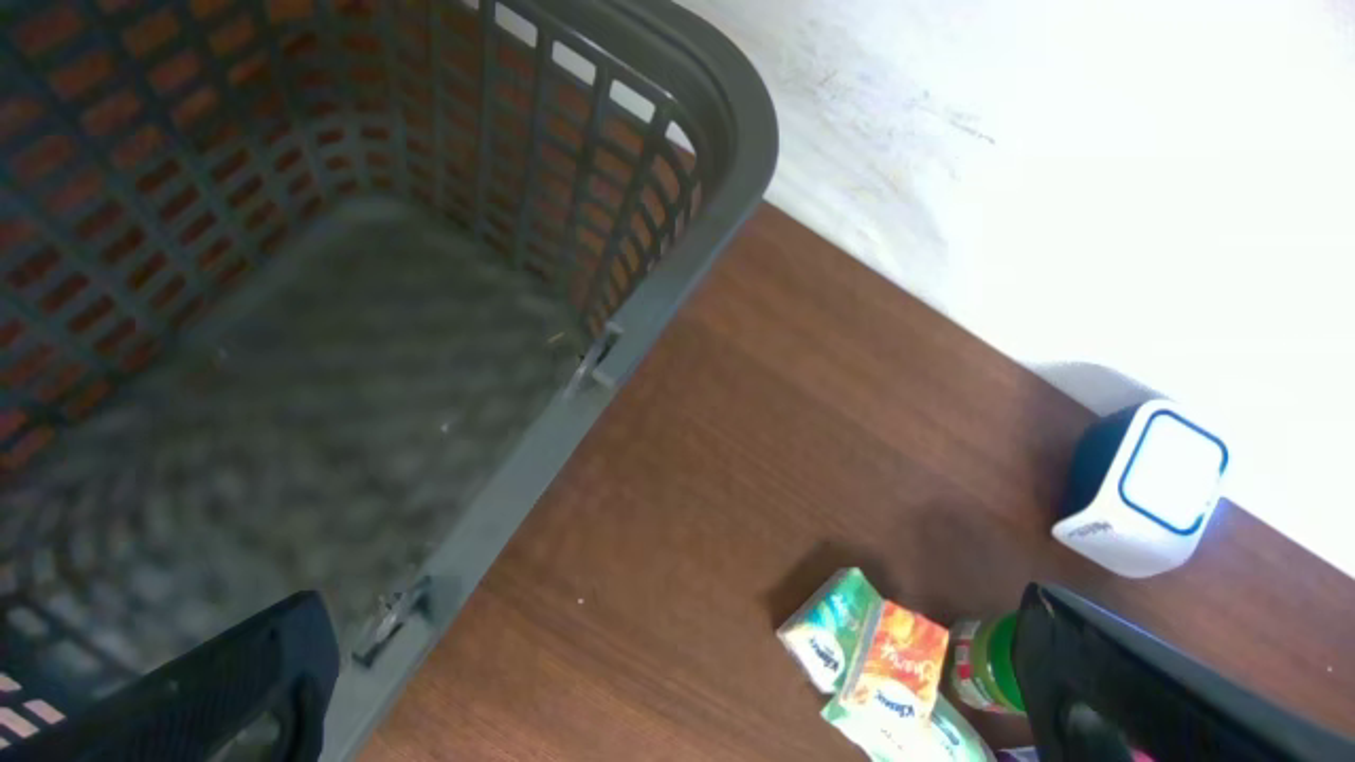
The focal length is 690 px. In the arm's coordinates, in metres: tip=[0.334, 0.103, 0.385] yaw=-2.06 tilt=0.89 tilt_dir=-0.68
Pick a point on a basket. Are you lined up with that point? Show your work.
Basket: at (634, 128)
Spot straight below the gripper: (534, 671)
Gap right in the image ≈ 0.016 m
Gap up in the image ≈ 0.247 m
Image right, in the arm's axes = (cos(yaw), sin(yaw)) = (cos(-2.06), sin(-2.06)) = (-0.470, -0.883)
Image up, in the arm's axes = (-sin(yaw), cos(yaw)) = (0.883, -0.470)
Move = gap right × image right + gap up × image up = 0.016 × (-0.470, -0.883) + 0.247 × (0.883, -0.470) = (0.211, -0.130) m
New position = tip + move = (0.334, 0.103) + (0.211, -0.130) = (0.545, -0.027) m
Distance to move = √(0.211² + (-0.130)²) = 0.248 m
Lined up (within 0.02 m)? 0.248 ≥ 0.02, so no
